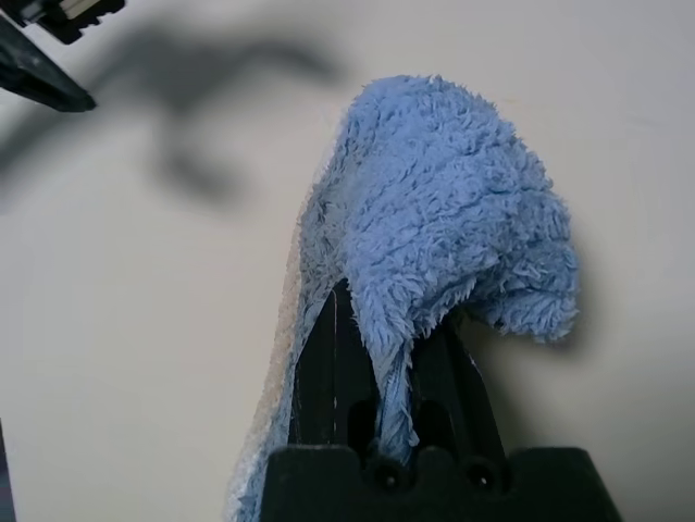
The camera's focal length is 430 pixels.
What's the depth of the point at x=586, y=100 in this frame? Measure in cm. 14.2 centimeters
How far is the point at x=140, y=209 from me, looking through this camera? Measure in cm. 19.6 centimeters
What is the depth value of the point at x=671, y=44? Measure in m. 0.141 meters
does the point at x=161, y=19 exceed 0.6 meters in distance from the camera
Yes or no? no
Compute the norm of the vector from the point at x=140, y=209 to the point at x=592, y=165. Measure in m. 0.182 meters
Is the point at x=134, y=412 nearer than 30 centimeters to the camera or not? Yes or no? yes
